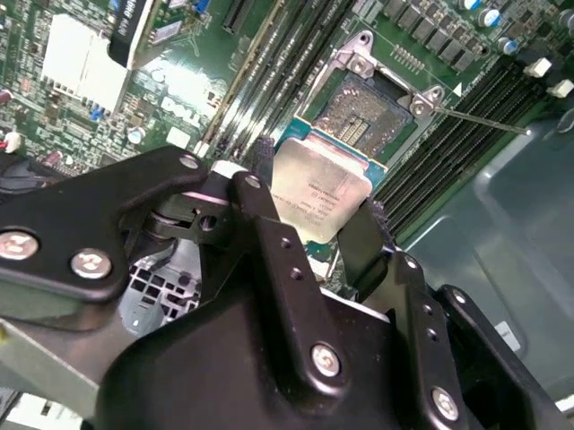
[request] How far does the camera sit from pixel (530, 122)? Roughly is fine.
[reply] 22 cm
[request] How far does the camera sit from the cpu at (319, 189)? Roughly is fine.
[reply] 15 cm
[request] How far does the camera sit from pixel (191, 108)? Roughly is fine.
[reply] 23 cm
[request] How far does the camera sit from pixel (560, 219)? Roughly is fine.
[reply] 18 cm
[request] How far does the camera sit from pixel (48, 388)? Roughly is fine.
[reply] 6 cm
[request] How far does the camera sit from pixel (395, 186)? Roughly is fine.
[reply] 25 cm
